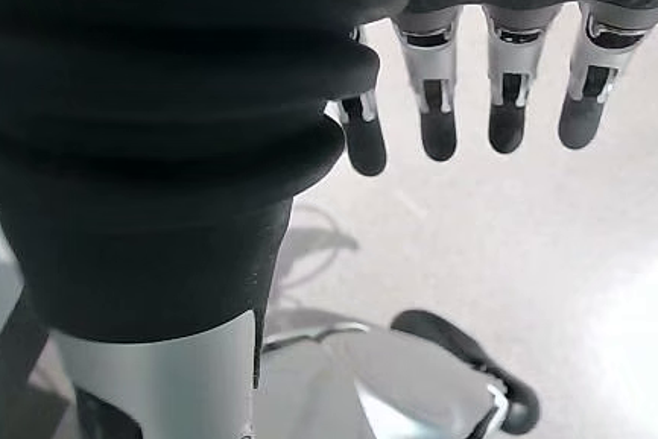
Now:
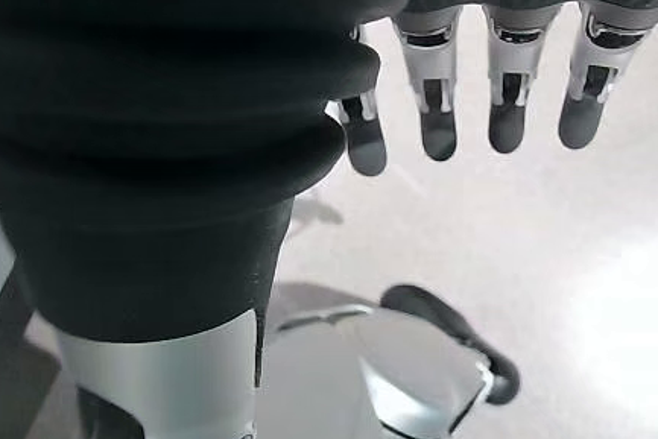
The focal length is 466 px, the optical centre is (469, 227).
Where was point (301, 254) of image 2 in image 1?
[309, 280]
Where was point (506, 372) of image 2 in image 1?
[525, 399]
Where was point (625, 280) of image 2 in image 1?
[646, 296]
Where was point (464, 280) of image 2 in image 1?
[477, 302]
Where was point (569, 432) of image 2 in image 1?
out of view
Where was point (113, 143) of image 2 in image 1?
on the gripper
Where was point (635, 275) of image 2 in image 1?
[657, 291]
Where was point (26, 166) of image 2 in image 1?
on the gripper
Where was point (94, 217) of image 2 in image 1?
on the gripper
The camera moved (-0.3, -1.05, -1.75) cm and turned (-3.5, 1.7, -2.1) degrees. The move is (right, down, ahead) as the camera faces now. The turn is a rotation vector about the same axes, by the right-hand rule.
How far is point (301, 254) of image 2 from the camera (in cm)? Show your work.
Same point in image 1: (309, 280)
Lens distortion: small
Without the rotation = (309, 280) rotated by (3.5, -1.7, 2.1) degrees = (293, 246)
Disparity in x = 293 - 301 = -8 px, too small to triangulate
Depth by eye ≈ 59.2 cm
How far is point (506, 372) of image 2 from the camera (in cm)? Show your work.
Same point in image 1: (525, 399)
Lens distortion: small
Without the rotation = (525, 399) rotated by (3.5, -1.7, 2.1) degrees = (504, 369)
Disparity in y = 369 - 372 = -3 px, too small to triangulate
Depth by eye ≈ 56.7 cm
